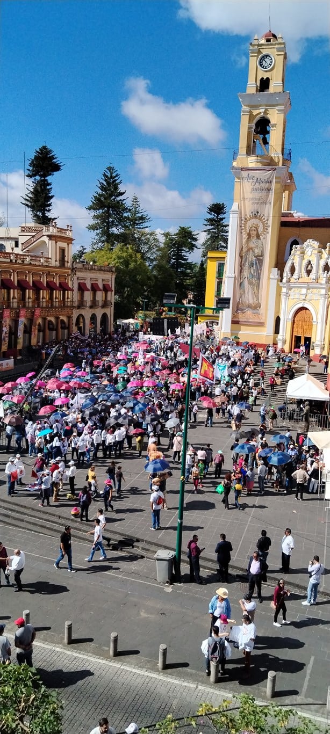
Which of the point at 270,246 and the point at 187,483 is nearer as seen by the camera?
the point at 187,483

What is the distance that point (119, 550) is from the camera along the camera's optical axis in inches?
558

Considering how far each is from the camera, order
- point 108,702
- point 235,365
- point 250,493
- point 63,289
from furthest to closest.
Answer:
point 63,289 → point 235,365 → point 250,493 → point 108,702

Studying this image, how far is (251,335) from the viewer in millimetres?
45719

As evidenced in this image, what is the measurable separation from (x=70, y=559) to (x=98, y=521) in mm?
1061

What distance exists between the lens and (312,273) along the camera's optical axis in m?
40.3

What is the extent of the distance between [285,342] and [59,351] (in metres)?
17.7

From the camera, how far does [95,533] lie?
13070 mm

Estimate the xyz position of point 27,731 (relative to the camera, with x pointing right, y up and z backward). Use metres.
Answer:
(-1.34, -3.53, -5.29)

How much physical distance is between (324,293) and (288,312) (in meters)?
3.35

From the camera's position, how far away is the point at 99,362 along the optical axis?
35500 millimetres

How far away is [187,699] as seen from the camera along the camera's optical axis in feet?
28.5

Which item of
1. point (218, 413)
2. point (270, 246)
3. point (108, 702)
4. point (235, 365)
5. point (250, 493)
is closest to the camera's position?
point (108, 702)

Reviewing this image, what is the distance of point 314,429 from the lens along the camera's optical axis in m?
25.7

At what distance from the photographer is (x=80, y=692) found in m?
8.76

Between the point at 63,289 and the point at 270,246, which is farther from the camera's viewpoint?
the point at 63,289

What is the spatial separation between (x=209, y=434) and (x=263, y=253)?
24.4 meters

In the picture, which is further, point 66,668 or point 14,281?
point 14,281

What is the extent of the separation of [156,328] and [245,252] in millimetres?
11453

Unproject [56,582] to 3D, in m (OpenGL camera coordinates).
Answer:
(-2.42, -4.84, -12.22)

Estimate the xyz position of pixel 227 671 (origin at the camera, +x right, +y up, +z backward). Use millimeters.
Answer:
(1086, -5297, -9469)

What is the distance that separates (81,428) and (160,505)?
7555mm

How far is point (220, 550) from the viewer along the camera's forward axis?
12.1 metres
